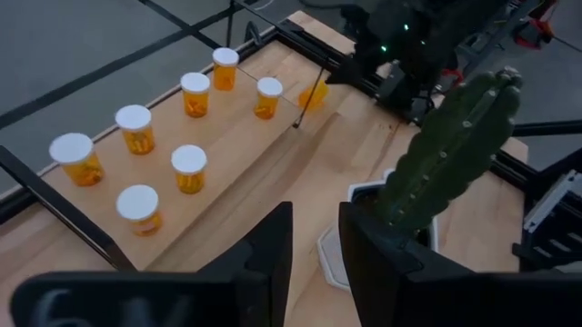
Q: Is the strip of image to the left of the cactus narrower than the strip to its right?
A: no
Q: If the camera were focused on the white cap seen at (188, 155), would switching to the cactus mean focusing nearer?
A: yes
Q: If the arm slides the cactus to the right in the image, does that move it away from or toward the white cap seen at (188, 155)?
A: away from
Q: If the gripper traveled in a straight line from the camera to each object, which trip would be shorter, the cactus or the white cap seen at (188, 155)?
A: the cactus
